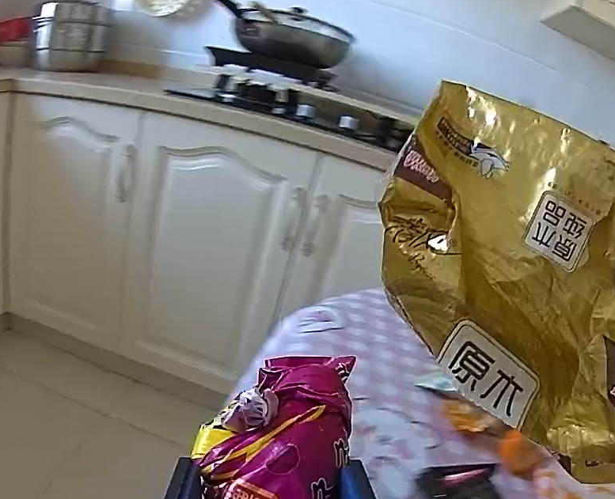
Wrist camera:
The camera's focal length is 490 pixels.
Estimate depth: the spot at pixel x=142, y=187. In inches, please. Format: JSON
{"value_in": 43.6}

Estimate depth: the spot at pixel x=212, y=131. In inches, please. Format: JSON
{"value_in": 40.8}

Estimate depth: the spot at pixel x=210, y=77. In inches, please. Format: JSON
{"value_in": 59.8}

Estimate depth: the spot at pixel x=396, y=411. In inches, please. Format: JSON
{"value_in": 13.0}

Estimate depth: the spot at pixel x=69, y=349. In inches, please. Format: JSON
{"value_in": 51.8}

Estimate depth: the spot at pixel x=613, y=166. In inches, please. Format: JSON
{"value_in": 5.7}

